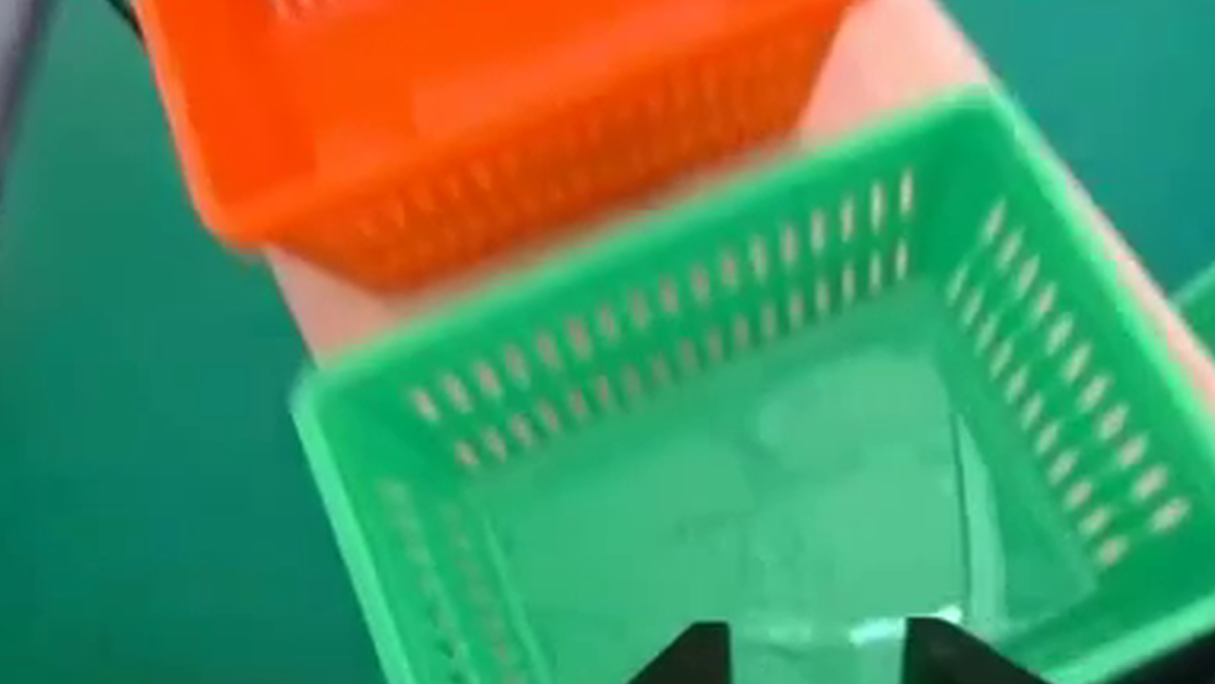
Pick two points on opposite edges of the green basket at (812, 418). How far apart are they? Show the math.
True size ≈ 15.1 cm
Opposite edges: (391, 680), (1142, 318)
Size in the image = √((1142 − 391)² + (680 − 318)²) = 834 px
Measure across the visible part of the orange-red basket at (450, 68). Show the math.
True size ≈ 14.4 cm
Opposite edges: (163, 97), (806, 97)
Size in the image = 806 − 163 = 643 px
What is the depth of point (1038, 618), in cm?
23.3
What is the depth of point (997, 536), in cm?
24.0
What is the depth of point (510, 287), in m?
0.214
